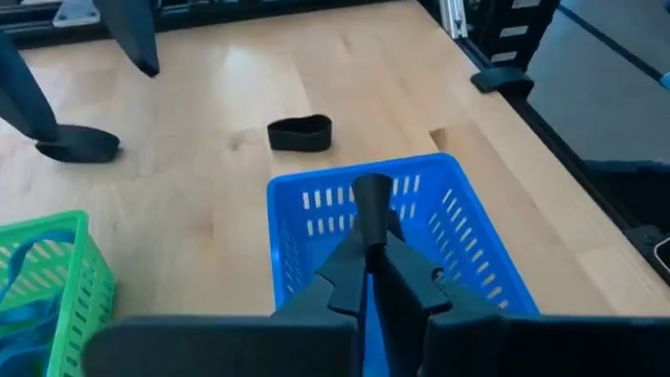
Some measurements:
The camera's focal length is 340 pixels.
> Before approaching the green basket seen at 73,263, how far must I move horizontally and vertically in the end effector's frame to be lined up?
The gripper should go 14.1 centimetres left and 3.5 centimetres down.
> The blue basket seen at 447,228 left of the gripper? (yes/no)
no
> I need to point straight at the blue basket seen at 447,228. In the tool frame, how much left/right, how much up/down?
In the end effector's frame, pointing the fingers straight at the blue basket seen at 447,228 calls for a shift of 5.7 centimetres right and 3.7 centimetres down.
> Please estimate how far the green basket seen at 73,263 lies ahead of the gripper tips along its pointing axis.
Estimated 4.7 centimetres.
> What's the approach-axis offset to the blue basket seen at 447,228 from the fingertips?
9.3 centimetres from the fingertips.
